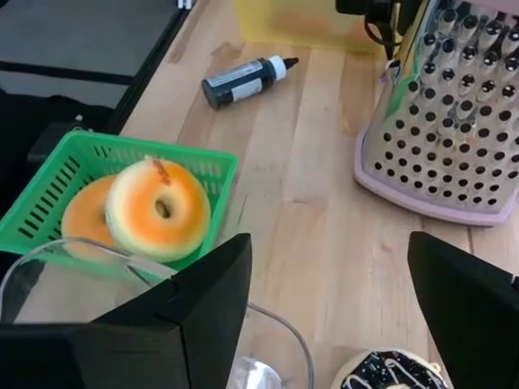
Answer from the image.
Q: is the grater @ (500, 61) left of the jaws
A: no
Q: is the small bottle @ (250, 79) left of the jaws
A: yes
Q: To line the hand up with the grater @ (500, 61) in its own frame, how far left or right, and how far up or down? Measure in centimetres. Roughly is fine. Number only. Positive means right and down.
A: [10, -6]
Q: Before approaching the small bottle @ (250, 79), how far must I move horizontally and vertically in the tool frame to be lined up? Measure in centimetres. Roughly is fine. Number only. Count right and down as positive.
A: [-7, -4]
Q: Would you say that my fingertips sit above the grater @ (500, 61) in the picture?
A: no
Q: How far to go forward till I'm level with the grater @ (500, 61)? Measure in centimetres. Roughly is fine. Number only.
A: 12
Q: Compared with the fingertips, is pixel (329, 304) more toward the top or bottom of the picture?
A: bottom
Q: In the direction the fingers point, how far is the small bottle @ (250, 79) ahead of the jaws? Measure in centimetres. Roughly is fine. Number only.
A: 32
